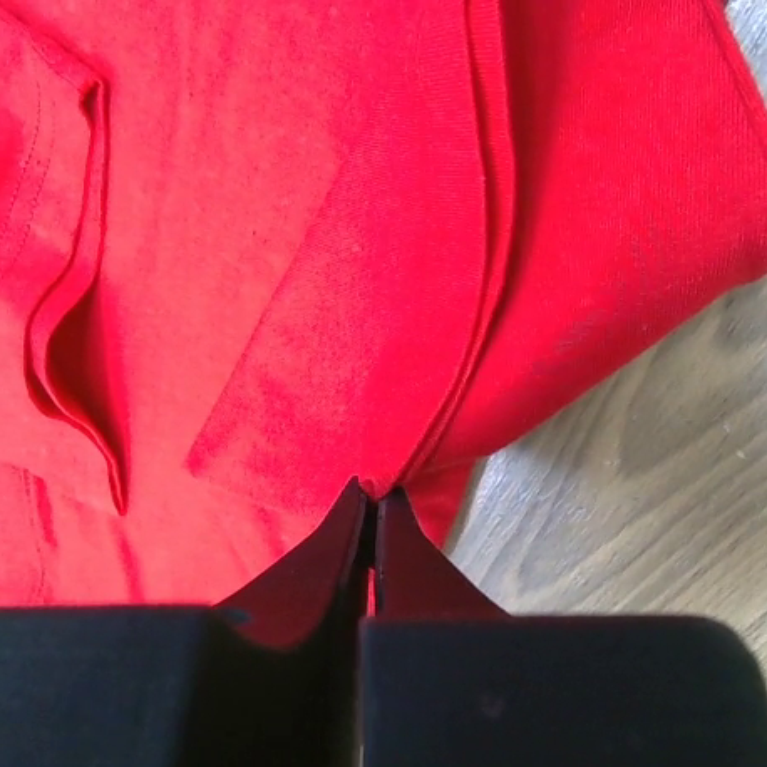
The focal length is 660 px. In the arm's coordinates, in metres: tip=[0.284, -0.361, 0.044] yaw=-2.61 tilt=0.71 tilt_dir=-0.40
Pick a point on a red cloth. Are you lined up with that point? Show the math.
Red cloth: pixel (215, 260)
Spot straight below the gripper: (424, 453)
Offset right in the picture: about -0.064 m
Offset up in the picture: about 0.047 m
Picture right, in the arm's axes = (cos(yaw), sin(yaw)) = (cos(-2.61), sin(-2.61)) = (-0.862, -0.507)
Picture up, in the arm's axes = (-sin(yaw), cos(yaw)) = (0.507, -0.862)
Move = offset right * picture right + offset up * picture up = -0.064 * (-0.862, -0.507) + 0.047 * (0.507, -0.862) = (0.079, -0.008) m
New position = tip + move = (0.284, -0.361) + (0.079, -0.008) = (0.363, -0.369) m
Length of the move = sqrt(0.079^2 + (-0.008)^2) = 0.079 m
Lined up (within 0.02 m)? 0.079 >= 0.02, so no
